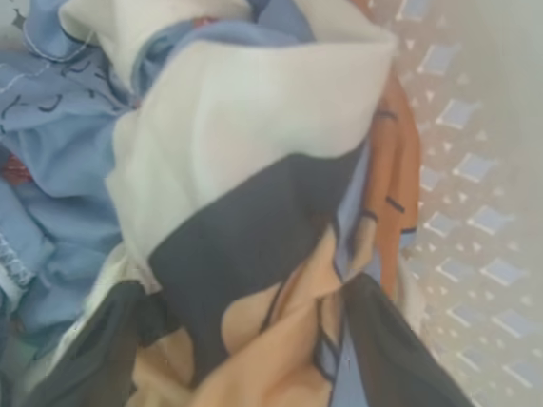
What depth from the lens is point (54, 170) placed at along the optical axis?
119 millimetres

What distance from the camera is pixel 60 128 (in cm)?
11.3

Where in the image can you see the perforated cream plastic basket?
[487,158]

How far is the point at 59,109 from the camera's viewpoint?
0.352 ft

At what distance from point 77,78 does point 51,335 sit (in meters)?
0.073

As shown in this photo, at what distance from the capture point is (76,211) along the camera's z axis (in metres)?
0.126

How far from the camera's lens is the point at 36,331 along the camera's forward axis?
0.425ft

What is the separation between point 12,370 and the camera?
126 millimetres

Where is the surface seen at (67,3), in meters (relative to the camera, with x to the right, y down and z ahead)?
(-0.044, -0.043, 0.100)

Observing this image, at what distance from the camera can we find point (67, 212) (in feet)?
0.414

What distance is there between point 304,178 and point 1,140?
3.64 inches

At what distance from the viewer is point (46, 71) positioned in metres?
0.113

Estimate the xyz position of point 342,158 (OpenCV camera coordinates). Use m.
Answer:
(0.010, -0.006, 0.066)
